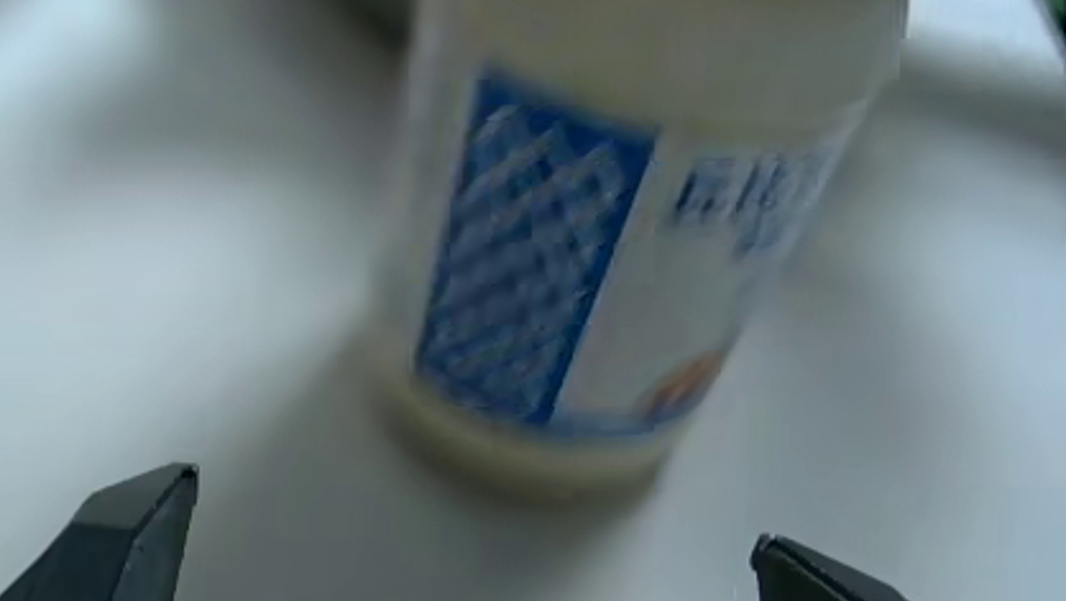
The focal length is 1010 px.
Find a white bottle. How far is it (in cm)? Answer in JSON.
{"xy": [660, 19], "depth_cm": 10.2}
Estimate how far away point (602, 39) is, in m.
0.105
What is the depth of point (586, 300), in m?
0.126
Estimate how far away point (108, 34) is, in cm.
23.4
